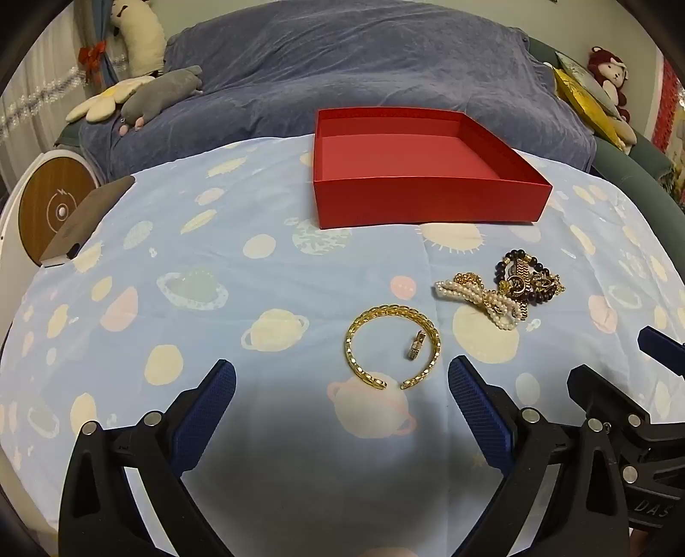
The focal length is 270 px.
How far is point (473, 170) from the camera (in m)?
0.299
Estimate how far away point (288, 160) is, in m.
0.323
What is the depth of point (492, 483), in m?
0.102
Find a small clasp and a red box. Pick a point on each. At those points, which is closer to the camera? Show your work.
Small clasp: pixel (414, 348), depth ≈ 15.2 cm
Red box: pixel (428, 202), depth ≈ 21.5 cm
Depths: 15.2 < 21.5
Closer to the camera: small clasp
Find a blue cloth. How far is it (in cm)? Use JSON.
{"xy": [171, 266], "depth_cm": 21.0}
